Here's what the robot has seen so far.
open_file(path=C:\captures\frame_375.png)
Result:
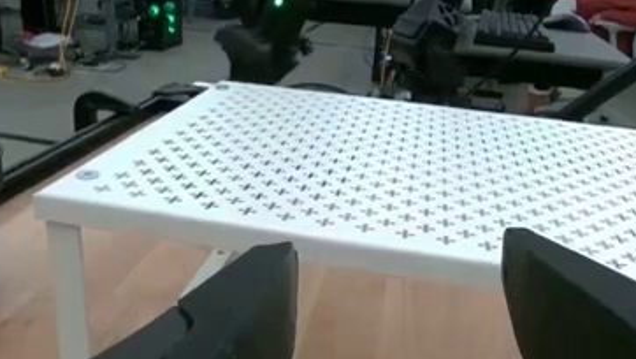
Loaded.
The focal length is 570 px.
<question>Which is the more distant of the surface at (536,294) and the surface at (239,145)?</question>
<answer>The surface at (239,145).</answer>
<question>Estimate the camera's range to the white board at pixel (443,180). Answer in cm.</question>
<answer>28.3 centimetres.</answer>
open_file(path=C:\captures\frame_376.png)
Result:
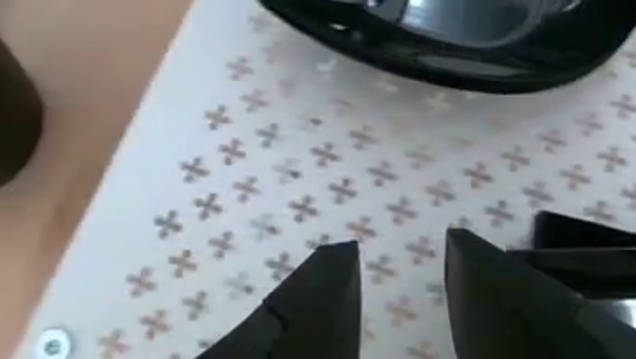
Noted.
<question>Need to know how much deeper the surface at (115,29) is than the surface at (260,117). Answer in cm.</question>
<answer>17.4 centimetres.</answer>
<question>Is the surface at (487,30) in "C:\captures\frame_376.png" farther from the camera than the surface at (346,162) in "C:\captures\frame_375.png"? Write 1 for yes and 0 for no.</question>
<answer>0</answer>
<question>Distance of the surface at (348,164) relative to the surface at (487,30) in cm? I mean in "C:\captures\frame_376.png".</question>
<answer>5.0 centimetres.</answer>
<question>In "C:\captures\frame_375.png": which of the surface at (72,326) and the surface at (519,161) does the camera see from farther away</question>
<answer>The surface at (519,161).</answer>
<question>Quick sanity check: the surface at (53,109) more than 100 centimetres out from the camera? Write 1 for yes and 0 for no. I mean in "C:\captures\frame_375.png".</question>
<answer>1</answer>
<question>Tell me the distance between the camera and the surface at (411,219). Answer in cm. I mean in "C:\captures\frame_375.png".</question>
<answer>24.1 centimetres.</answer>
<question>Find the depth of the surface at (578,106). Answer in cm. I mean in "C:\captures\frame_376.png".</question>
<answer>15.1 centimetres.</answer>
